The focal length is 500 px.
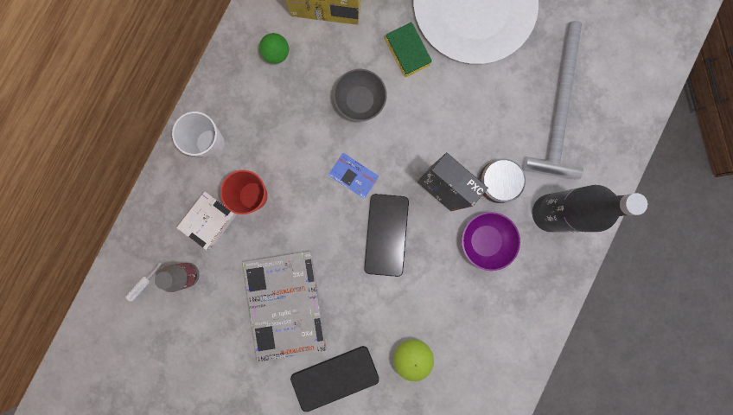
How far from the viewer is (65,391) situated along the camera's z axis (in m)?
0.947

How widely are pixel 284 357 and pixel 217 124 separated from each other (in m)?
0.469

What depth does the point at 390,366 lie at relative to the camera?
96.3cm

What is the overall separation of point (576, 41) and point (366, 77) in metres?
0.421

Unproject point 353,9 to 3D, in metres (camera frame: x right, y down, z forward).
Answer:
(-0.025, -0.370, 0.932)

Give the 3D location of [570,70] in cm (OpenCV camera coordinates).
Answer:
(39.9, -26.9, 97.5)

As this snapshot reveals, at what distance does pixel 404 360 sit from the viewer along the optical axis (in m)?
0.900

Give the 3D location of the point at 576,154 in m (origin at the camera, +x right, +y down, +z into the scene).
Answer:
(0.420, -0.106, 0.993)

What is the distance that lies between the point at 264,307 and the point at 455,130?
0.509 m

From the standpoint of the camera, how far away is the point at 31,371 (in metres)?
1.461

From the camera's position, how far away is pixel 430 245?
38.45 inches

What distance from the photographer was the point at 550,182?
988 millimetres

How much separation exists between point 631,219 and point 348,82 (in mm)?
1375

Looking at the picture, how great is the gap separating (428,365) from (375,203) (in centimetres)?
31.6

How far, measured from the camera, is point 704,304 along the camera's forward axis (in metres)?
1.840

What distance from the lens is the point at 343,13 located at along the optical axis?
0.951 meters

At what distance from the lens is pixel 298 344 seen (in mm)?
942

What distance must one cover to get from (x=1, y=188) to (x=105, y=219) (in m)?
0.464
